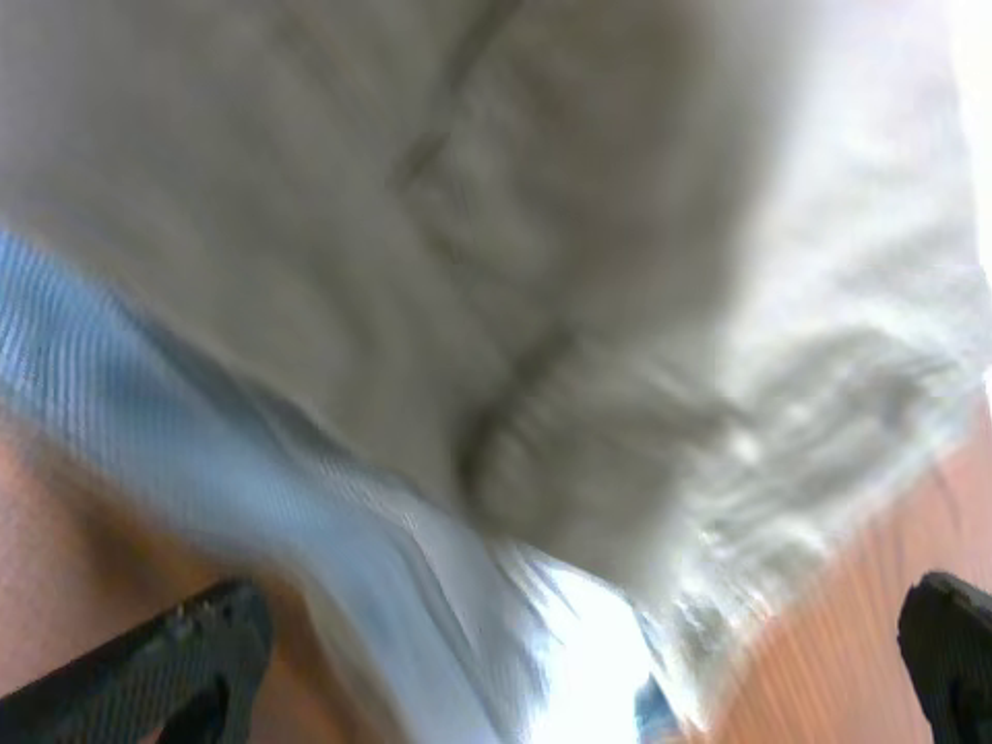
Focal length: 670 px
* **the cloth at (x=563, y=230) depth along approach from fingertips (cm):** 6.8
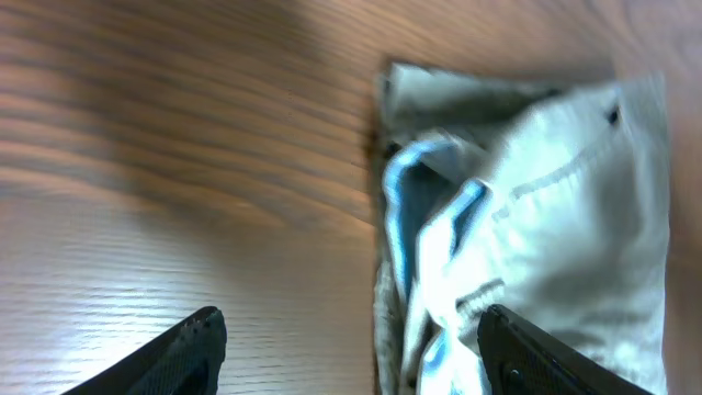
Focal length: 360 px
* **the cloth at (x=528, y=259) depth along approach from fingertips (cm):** 13.4
